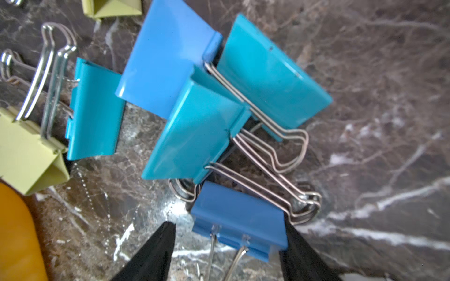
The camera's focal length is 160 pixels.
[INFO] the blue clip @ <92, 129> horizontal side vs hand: left
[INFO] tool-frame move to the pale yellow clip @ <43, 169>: 11.5cm to the left, then 2.9cm up, then 1.8cm forward
